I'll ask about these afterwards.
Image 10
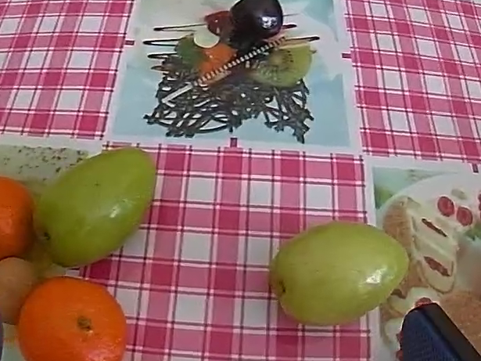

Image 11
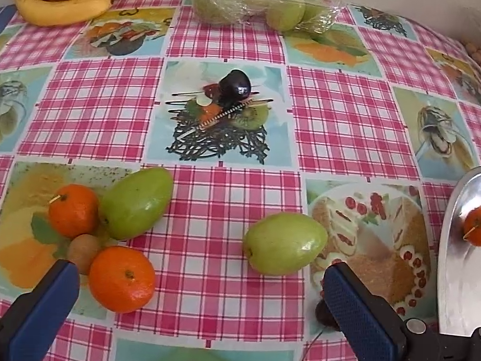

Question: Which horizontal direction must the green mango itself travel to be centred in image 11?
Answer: right

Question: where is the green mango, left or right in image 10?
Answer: left

